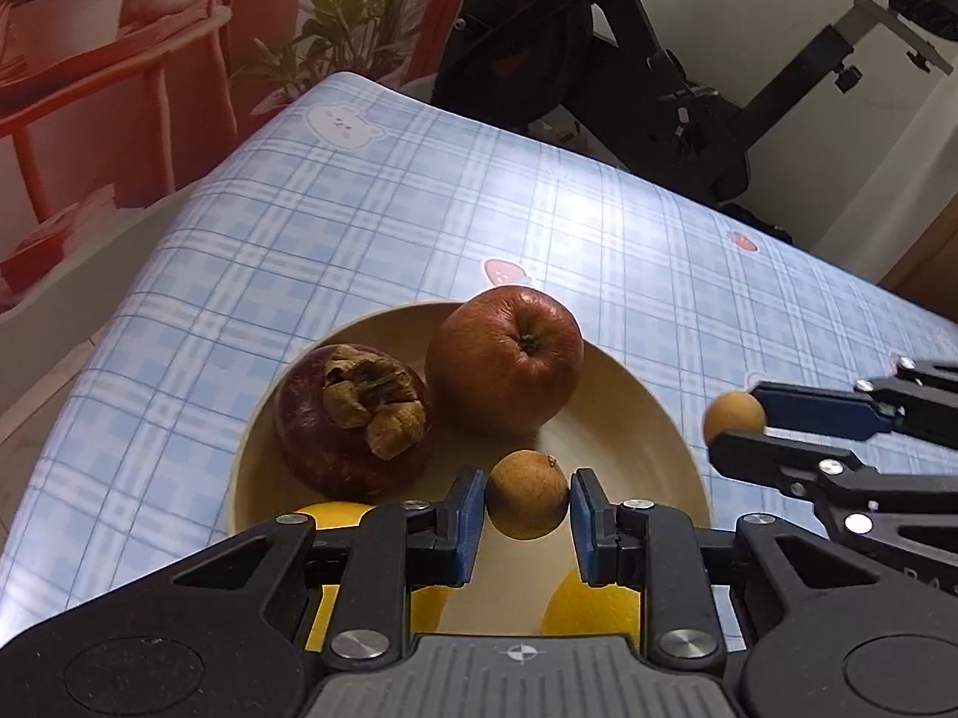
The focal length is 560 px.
<question>Suppose the camera faces due south. Is the small round brown fruit at (x=528, y=494) on the west or east side of the dry brown cap at (x=353, y=421)?
a. east b. west</question>
<answer>b. west</answer>
<question>Laying a cloth over one half of the frame, right or left, which half leaves the part of the round cream bowl at (x=653, y=440) uncovered?
a. left b. right</question>
<answer>a. left</answer>
